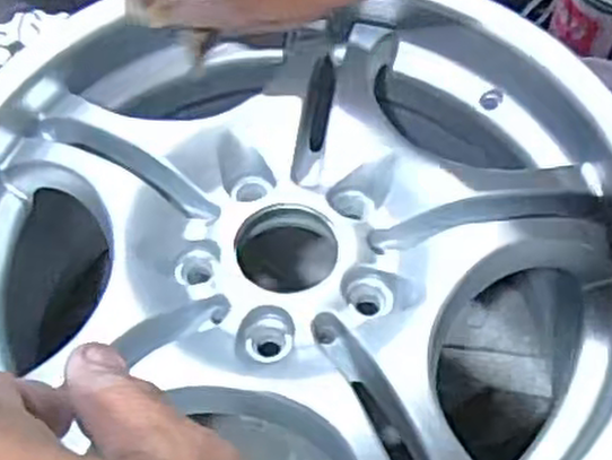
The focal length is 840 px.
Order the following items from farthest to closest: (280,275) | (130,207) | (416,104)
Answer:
(280,275), (416,104), (130,207)

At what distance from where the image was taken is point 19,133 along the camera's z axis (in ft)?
1.90

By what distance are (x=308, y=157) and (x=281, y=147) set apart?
0.081ft

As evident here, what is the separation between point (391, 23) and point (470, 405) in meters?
0.31

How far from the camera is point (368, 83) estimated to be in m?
0.61

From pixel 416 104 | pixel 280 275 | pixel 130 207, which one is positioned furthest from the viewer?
pixel 280 275

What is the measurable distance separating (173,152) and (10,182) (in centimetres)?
11.6

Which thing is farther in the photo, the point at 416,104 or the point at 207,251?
the point at 416,104

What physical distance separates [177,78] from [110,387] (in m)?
0.49

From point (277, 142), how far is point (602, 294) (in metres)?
0.23

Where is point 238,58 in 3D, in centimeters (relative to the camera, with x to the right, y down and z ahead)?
(-5.2, -13.1, 65.7)

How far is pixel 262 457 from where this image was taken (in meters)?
0.66

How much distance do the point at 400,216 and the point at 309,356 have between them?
113 millimetres

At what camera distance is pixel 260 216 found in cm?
56.0

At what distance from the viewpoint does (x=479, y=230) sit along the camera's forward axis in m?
0.52

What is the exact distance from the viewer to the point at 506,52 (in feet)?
1.99

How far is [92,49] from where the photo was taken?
0.61m

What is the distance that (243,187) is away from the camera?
58.9cm

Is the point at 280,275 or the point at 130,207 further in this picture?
the point at 280,275

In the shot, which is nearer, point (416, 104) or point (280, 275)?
point (416, 104)

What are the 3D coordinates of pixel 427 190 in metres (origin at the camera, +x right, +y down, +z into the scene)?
(0.077, -0.024, 0.544)

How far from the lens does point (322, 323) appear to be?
1.717ft

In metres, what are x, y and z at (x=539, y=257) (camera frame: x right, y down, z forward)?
(0.144, 0.018, 0.526)
